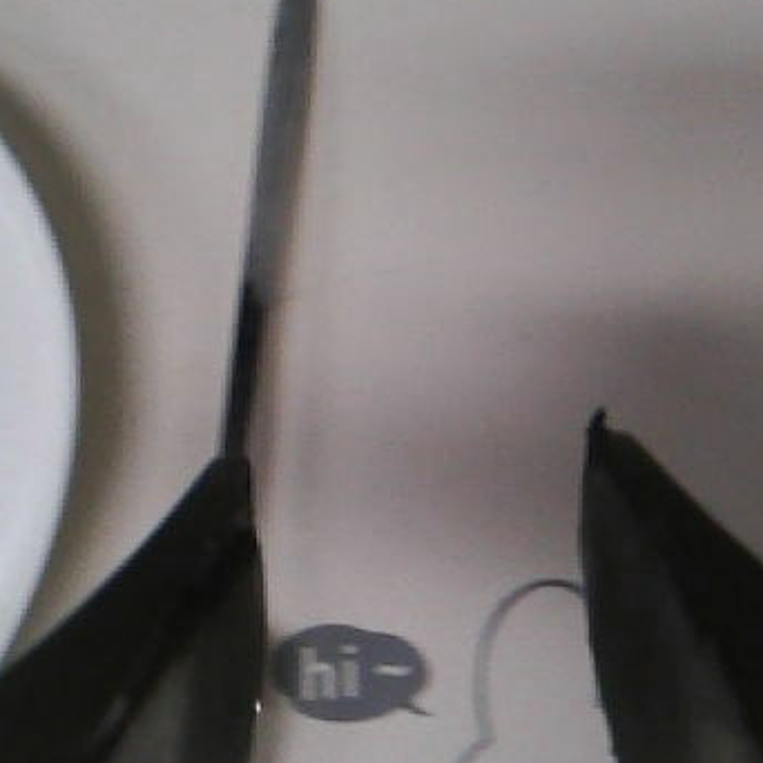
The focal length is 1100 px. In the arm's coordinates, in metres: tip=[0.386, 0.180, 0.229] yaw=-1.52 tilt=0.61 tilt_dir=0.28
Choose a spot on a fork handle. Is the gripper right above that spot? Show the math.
Fork handle: at (279, 143)
Spot straight below the gripper: (513, 508)
Offset right in the image ≈ -0.047 m
Offset up in the image ≈ 0.078 m
Image right, in the arm's axes = (cos(yaw), sin(yaw)) = (cos(-1.52), sin(-1.52)) = (0.051, -0.999)
Image up, in the arm's axes = (-sin(yaw), cos(yaw)) = (0.999, 0.051)
Move = offset right · image right + offset up · image up = -0.047 · (0.051, -0.999) + 0.078 · (0.999, 0.051) = (0.076, 0.051) m
Target = tip + move = (0.386, 0.180) + (0.076, 0.051) = (0.462, 0.231) m
Length of the move = √(0.076² + 0.051²) = 0.092 m
Lined up (within 0.02 m)? 0.092 ≥ 0.02, so no
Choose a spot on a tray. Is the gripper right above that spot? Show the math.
Tray: at (721, 30)
Spot straight below the gripper: (513, 508)
Offset right in the image ≈ 0.049 m
Offset up in the image ≈ 0.097 m
Image right, in the arm's axes = (cos(yaw), sin(yaw)) = (cos(-1.52), sin(-1.52)) = (0.051, -0.999)
Image up, in the arm's axes = (-sin(yaw), cos(yaw)) = (0.999, 0.051)
Move = offset right · image right + offset up · image up = 0.049 · (0.051, -0.999) + 0.097 · (0.999, 0.051) = (0.099, -0.044) m
Target = tip + move = (0.386, 0.180) + (0.099, -0.044) = (0.485, 0.136) m
Length of the move = √(0.099² + (-0.044)²) = 0.108 m
Lined up (within 0.02 m)? 0.108 ≥ 0.02, so no
